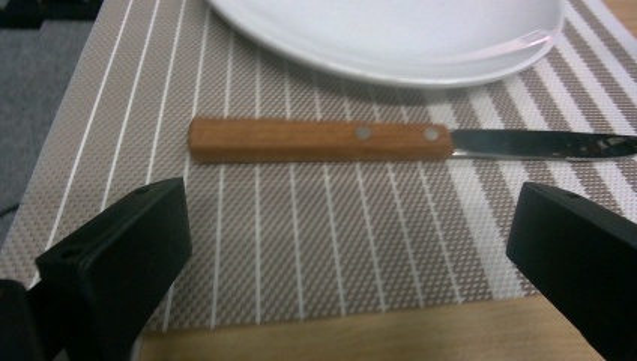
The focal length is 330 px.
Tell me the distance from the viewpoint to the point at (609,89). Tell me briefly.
Estimated at 16.7 cm.
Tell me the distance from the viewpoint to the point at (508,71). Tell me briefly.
Estimated at 14.1 cm.
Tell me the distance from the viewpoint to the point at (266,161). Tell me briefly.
Estimated at 12.2 cm.
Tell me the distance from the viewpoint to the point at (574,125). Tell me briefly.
Estimated at 15.0 cm.
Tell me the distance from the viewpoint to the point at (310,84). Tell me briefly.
Estimated at 14.5 cm.
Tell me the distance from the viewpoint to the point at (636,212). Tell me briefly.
Estimated at 12.8 cm.
